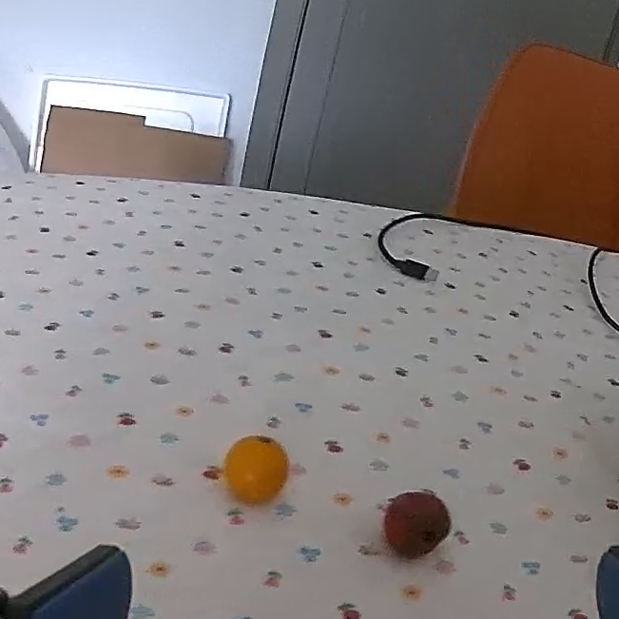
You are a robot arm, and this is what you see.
**Question:** I'd like to know the width of the small orange fruit at (256,468). Roughly is fine.
**Answer:** 26mm

**Question:** what is distance of the small orange fruit at (256,468) to the camera
Roughly is fine.
**Answer:** 259mm

